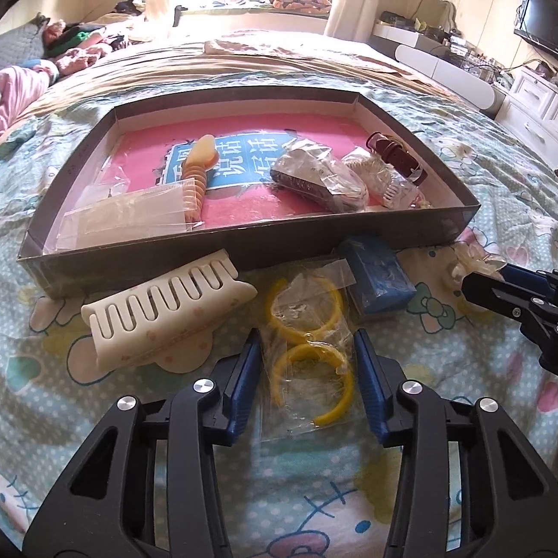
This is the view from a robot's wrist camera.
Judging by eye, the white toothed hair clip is 8.8 cm from the camera.
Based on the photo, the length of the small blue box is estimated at 4.3 cm.
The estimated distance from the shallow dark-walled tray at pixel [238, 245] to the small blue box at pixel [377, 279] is 6.8 cm.
